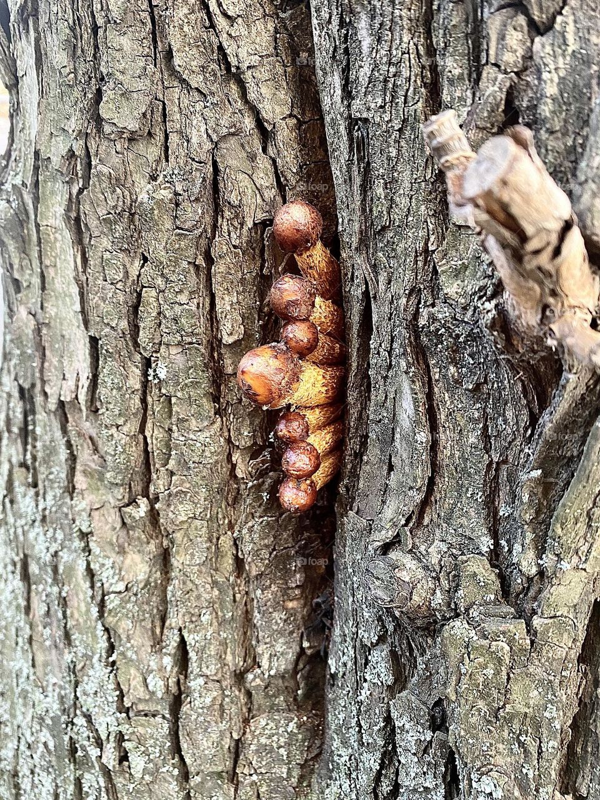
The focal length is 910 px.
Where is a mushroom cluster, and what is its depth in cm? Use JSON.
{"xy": [302, 360], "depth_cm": 35.4}
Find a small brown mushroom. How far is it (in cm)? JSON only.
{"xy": [286, 379], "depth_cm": 33.7}
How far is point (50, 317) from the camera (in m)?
0.39
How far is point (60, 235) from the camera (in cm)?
37.7
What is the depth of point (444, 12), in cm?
30.7
